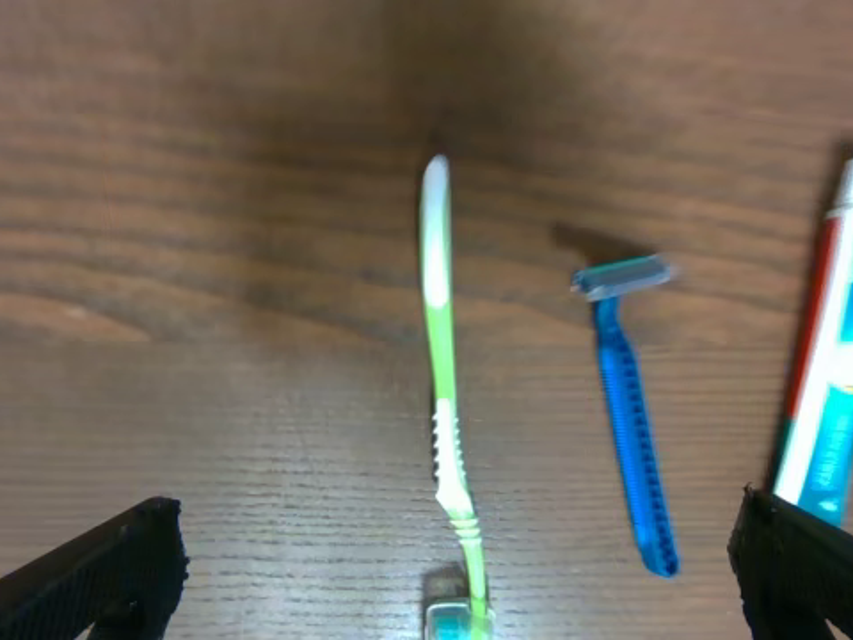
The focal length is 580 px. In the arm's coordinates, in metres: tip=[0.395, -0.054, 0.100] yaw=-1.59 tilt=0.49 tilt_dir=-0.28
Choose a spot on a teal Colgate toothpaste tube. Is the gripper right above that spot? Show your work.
Teal Colgate toothpaste tube: at (843, 336)
Spot straight below the gripper: (402, 423)
Error right in the image ≈ 0.153 m
Error up in the image ≈ 0.031 m
Image right, in the arm's axes = (cos(yaw), sin(yaw)) = (cos(-1.59), sin(-1.59)) = (-0.019, -1.000)
Image up, in the arm's axes = (-sin(yaw), cos(yaw)) = (1.000, -0.019)
Move = error right × image right + error up × image up = 0.153 × (-0.019, -1.000) + 0.031 × (1.000, -0.019) = (0.028, -0.154) m
Target = tip + move = (0.395, -0.054) + (0.028, -0.154) = (0.423, -0.208) m
Distance to move = √(0.028² + (-0.154)²) = 0.157 m
Lined up (within 0.02 m)? 0.157 ≥ 0.02, so no
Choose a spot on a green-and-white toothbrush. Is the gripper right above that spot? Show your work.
Green-and-white toothbrush: at (468, 614)
Spot straight below the gripper: (402, 423)
Error right in the image ≈ 0.023 m
Error up in the image ≈ -0.067 m
Image right, in the arm's axes = (cos(yaw), sin(yaw)) = (cos(-1.59), sin(-1.59)) = (-0.019, -1.000)
Image up, in the arm's axes = (-sin(yaw), cos(yaw)) = (1.000, -0.019)
Move = error right × image right + error up × image up = 0.023 × (-0.019, -1.000) + (-0.067) × (1.000, -0.019) = (-0.067, -0.022) m
Target = tip + move = (0.395, -0.054) + (-0.067, -0.022) = (0.328, -0.076) m
Distance to move = √((-0.067)² + (-0.022)²) = 0.071 m
Lined up (within 0.02 m)? 0.071 ≥ 0.02, so no
